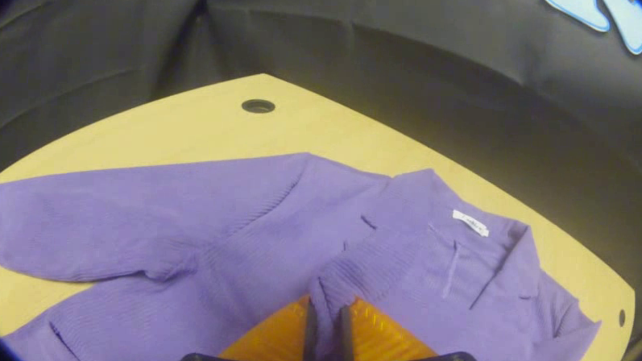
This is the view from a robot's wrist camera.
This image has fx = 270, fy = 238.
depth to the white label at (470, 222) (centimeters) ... 25
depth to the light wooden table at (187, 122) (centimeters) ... 31
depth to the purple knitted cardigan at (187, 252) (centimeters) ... 17
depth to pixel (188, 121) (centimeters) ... 32
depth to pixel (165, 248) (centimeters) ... 16
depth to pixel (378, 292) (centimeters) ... 17
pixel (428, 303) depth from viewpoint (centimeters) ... 18
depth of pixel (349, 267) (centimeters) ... 18
